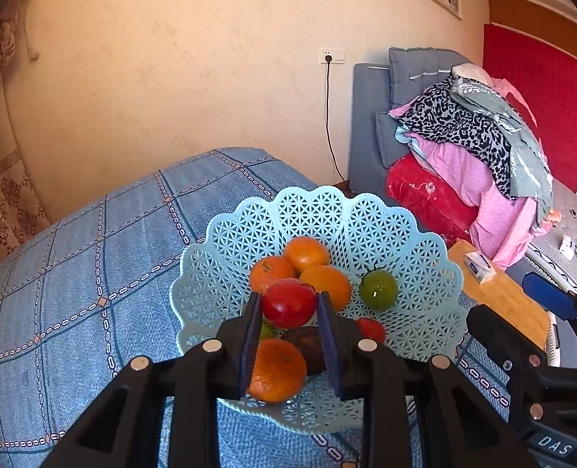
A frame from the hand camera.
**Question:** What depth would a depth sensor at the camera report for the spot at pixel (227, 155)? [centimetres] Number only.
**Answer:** 45.3

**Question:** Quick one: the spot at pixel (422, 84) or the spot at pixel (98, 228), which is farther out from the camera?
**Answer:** spot at pixel (422, 84)

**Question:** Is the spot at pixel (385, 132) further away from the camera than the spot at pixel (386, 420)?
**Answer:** Yep

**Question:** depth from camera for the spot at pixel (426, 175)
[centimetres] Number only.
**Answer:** 111.4

